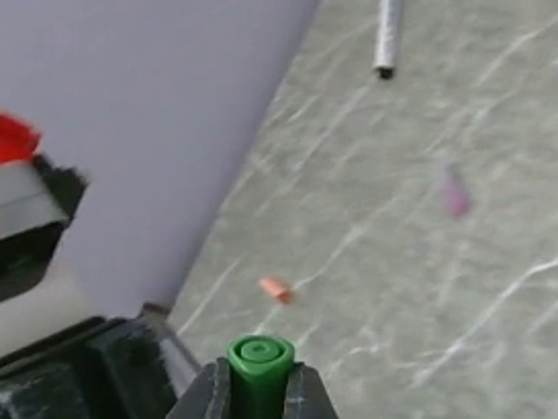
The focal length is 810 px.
<question>depth check: the spot at (326, 17) vs the spot at (383, 262), which is farther</question>
<answer>the spot at (326, 17)</answer>
<question>What is the distance between the camera and the spot at (303, 15)? A rough figure will do.</question>
<answer>753 mm</answer>
<question>Assess if the spot at (254, 350) is at a larger distance from the camera than the spot at (450, 266).</question>
<answer>no</answer>
<question>I'd like to know the distance between the spot at (383, 262) and the spot at (309, 215). A rough figure will do.</question>
<answer>101 mm</answer>
<question>Range to the spot at (348, 323)? A rough figure will do.</question>
<answer>569 mm</answer>
<question>Give me the range from the camera to the spot at (309, 215). A rough figure will do.</question>
<answer>644 mm</answer>
<question>how far the spot at (303, 15) from the spot at (326, 17)
A rough figure will do.</question>
<answer>45 mm</answer>
